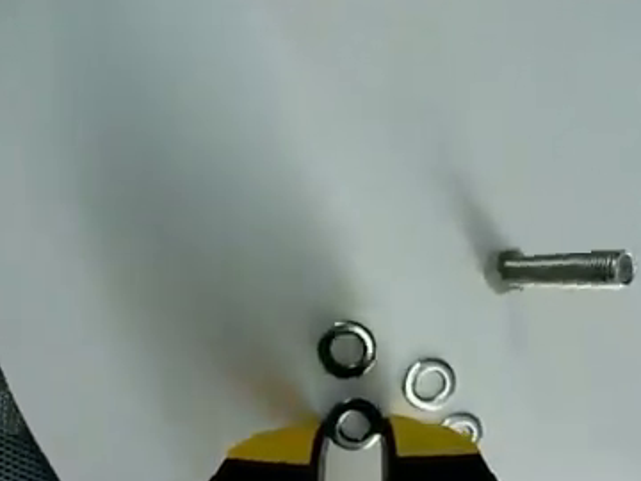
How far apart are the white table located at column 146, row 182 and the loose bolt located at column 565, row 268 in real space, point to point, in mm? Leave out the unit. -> 133
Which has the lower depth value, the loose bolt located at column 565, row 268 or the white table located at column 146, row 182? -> loose bolt
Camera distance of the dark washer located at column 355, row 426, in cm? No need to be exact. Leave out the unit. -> 12
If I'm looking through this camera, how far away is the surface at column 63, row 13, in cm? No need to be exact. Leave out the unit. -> 12
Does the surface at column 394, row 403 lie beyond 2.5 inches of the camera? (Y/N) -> Y.
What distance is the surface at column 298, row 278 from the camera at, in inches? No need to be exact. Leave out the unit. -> 5
